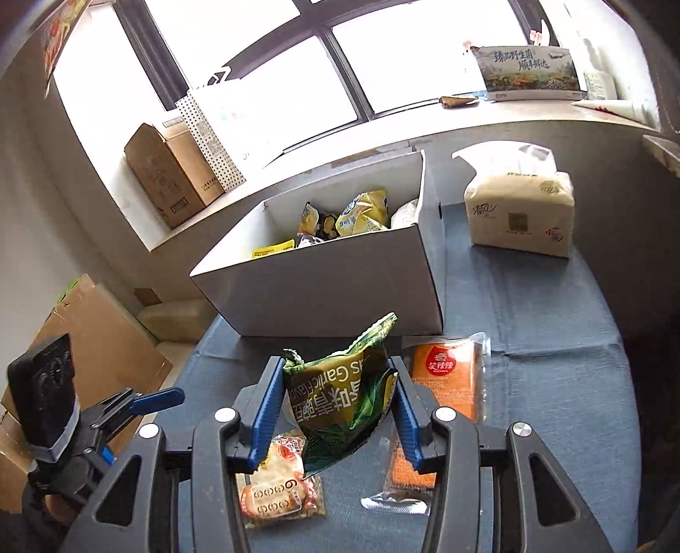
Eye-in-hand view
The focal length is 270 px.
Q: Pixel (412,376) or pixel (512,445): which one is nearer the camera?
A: Pixel (512,445)
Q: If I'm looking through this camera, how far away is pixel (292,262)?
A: 23.1 cm
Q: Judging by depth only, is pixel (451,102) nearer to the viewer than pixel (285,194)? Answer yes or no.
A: No
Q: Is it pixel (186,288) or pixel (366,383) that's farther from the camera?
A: Pixel (186,288)
